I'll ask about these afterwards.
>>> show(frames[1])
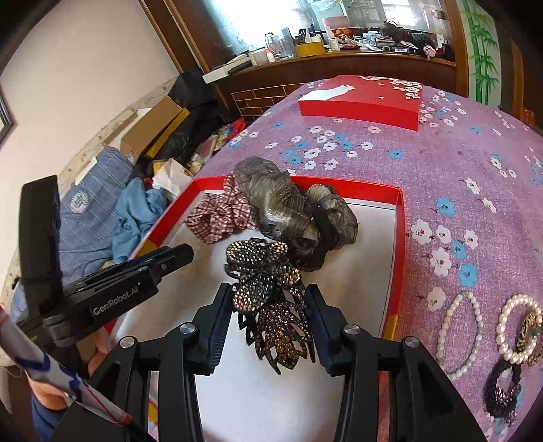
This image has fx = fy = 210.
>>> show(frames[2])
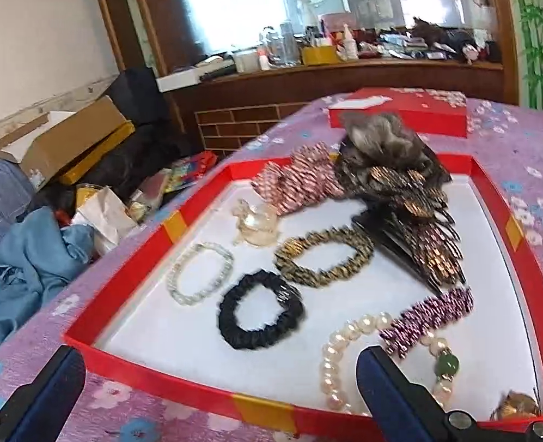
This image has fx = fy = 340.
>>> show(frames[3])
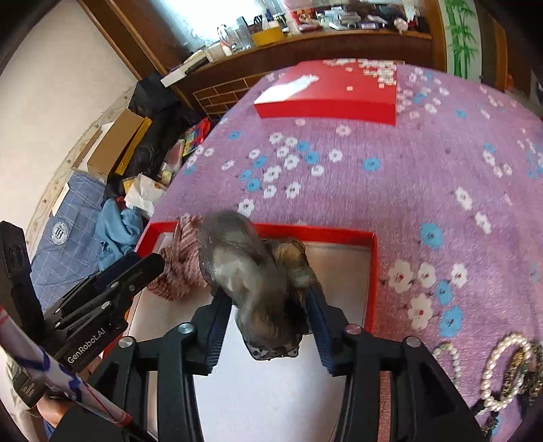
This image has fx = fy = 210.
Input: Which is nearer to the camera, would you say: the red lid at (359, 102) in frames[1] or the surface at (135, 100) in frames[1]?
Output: the red lid at (359, 102) in frames[1]
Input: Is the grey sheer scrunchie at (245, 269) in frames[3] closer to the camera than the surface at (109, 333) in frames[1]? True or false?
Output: true
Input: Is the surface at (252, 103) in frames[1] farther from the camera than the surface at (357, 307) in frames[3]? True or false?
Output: true
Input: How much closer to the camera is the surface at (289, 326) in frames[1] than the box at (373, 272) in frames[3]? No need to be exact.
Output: 31 millimetres
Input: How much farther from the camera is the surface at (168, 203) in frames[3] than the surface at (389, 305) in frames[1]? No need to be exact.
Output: 183 millimetres
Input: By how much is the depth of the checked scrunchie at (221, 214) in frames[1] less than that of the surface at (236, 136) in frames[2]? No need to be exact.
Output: 995 millimetres
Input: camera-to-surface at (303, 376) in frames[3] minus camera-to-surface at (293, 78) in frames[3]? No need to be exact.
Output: about -196 millimetres
